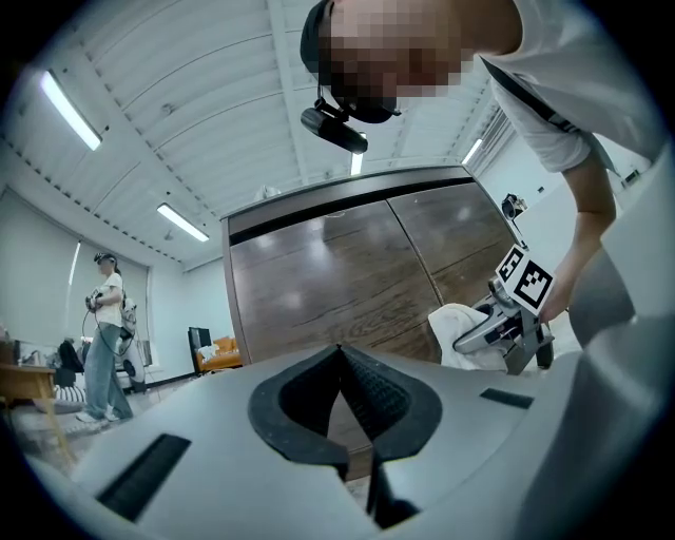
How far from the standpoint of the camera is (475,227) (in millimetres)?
342

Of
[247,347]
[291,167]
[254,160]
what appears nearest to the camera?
[247,347]

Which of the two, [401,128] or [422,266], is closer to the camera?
[422,266]

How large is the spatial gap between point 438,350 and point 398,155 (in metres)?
3.72

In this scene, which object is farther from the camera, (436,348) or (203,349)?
(203,349)

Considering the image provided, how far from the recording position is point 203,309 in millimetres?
3315

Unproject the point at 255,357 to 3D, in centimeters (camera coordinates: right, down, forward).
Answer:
(-14.8, 16.1, 24.6)

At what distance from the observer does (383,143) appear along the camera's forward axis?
258.5cm

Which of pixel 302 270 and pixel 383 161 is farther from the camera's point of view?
pixel 383 161

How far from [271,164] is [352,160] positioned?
136.8cm

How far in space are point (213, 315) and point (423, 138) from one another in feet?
20.92

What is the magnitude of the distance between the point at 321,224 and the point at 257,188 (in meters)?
3.05

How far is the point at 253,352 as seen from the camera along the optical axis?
248mm

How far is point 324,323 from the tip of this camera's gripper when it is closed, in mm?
170

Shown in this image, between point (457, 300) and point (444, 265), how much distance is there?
3.11 inches

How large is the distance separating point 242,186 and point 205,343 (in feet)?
11.60

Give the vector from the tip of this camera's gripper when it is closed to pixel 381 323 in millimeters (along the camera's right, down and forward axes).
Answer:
(69, 46, 163)

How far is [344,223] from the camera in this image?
12.93 inches

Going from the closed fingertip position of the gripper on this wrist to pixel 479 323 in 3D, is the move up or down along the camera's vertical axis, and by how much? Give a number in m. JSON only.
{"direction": "down", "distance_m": 0.035}

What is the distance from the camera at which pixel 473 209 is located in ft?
1.19

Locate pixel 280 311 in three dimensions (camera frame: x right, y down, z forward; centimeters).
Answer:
(-10.5, 7.9, 27.3)

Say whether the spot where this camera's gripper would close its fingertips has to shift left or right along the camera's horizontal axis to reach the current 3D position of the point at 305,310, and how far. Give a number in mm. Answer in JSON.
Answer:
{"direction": "left", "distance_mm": 67}

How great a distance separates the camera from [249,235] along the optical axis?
0.33m

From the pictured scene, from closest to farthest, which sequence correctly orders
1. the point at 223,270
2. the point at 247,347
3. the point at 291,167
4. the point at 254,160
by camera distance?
1. the point at 247,347
2. the point at 254,160
3. the point at 291,167
4. the point at 223,270

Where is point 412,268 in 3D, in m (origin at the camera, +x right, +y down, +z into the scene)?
(0.150, 0.001, 0.304)

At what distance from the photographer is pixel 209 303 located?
3384mm

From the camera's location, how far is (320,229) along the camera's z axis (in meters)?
0.32
